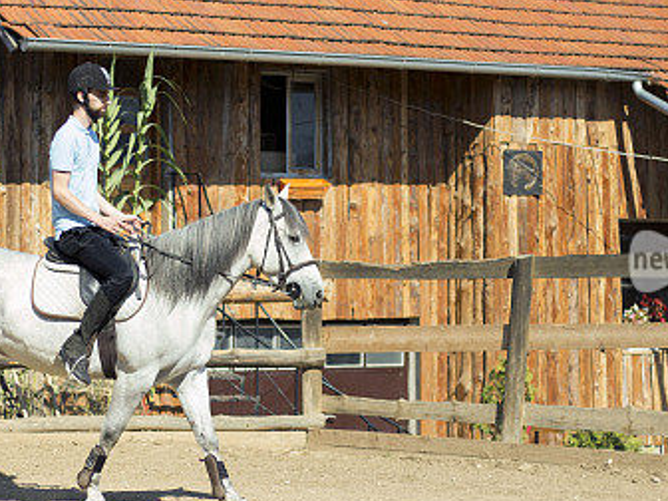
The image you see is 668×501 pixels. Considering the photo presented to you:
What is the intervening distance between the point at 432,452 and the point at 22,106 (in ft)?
21.7

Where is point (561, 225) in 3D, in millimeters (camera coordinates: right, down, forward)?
(2776, -303, 19403)

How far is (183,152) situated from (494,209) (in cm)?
389

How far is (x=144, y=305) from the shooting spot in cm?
933

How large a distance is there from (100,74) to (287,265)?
1569 mm

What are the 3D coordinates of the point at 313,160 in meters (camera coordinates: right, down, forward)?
(-0.25, -1.08, 18.87)

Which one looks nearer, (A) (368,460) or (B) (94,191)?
(B) (94,191)

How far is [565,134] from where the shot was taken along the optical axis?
19.5 m

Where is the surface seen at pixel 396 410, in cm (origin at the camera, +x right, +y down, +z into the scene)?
(54, 138, 1367)

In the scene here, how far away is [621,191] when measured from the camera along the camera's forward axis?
19685 mm

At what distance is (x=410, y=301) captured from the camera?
19.0 m

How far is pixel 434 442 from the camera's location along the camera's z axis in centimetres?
1343

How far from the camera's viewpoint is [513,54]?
19.0 meters

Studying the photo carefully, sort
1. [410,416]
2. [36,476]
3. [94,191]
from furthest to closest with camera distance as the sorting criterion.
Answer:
[410,416] → [36,476] → [94,191]

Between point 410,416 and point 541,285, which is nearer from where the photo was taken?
point 410,416

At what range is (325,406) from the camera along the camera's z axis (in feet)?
46.1

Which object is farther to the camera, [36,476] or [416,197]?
[416,197]

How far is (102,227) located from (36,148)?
8.47 m

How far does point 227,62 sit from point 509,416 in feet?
23.0

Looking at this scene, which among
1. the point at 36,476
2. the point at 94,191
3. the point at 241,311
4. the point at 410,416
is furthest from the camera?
the point at 241,311

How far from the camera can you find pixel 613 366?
19.3m

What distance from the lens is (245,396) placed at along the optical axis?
16591 millimetres

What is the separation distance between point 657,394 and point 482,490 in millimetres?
8778
